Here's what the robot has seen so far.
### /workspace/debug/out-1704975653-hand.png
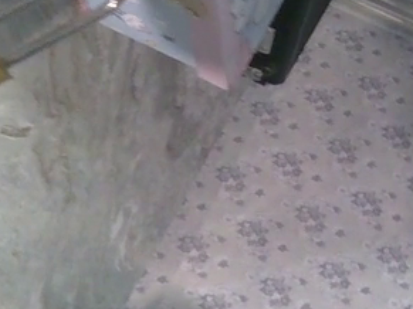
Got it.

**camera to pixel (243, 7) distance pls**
approximately 8.1 inches

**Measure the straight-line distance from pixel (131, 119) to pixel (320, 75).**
approximately 21.5 inches

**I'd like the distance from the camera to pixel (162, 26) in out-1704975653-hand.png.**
approximately 8.6 inches

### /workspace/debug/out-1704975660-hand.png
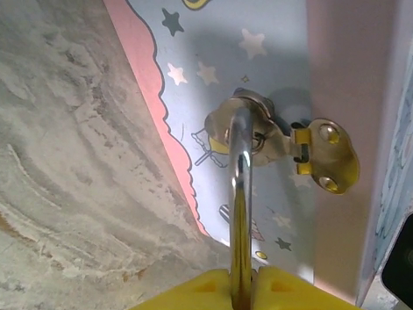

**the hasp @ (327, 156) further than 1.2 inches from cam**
yes

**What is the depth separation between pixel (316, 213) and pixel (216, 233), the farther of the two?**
approximately 2.3 inches

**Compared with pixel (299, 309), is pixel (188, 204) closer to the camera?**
no

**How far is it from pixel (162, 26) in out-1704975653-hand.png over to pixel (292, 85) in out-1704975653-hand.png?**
approximately 26.3 inches

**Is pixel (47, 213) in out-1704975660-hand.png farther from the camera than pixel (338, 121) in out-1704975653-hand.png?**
no

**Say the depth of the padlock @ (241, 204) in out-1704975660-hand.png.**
approximately 2.9 inches

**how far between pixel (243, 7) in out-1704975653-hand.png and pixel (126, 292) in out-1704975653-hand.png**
approximately 19.8 inches

